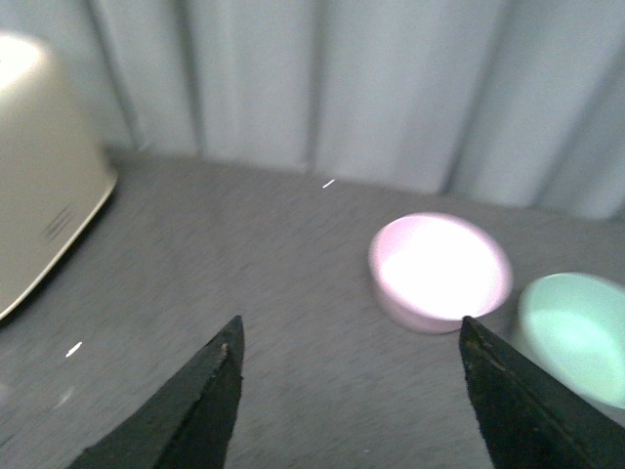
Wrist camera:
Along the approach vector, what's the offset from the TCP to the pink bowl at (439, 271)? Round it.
Still 25 cm.
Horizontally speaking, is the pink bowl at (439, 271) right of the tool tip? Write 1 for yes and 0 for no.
1
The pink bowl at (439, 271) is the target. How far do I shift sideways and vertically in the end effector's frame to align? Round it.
Shift 12 cm to the right and 16 cm down.
